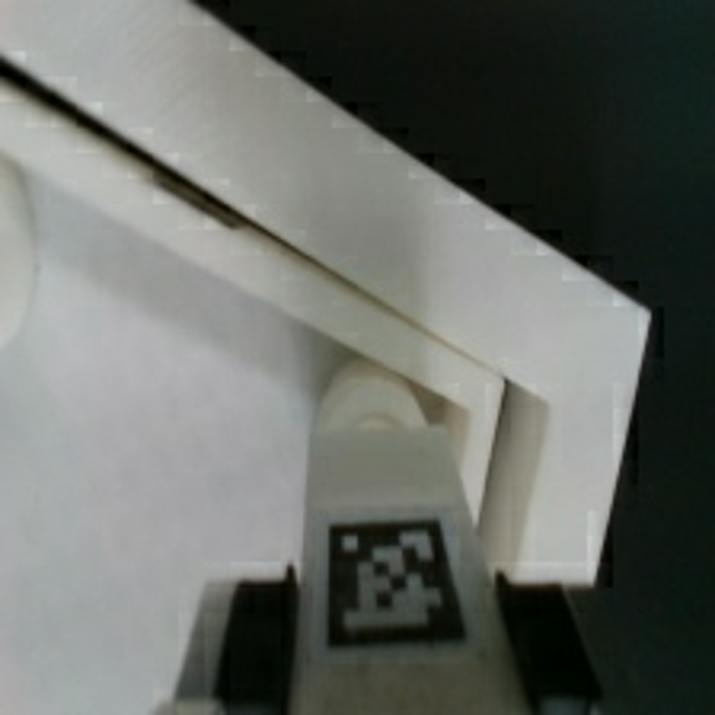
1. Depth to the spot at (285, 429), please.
Around 0.146 meters.
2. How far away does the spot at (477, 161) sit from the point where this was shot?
I'd say 0.143 meters.
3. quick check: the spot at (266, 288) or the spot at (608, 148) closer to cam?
Going with the spot at (266, 288).
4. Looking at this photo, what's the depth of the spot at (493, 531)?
Estimated at 0.131 meters.
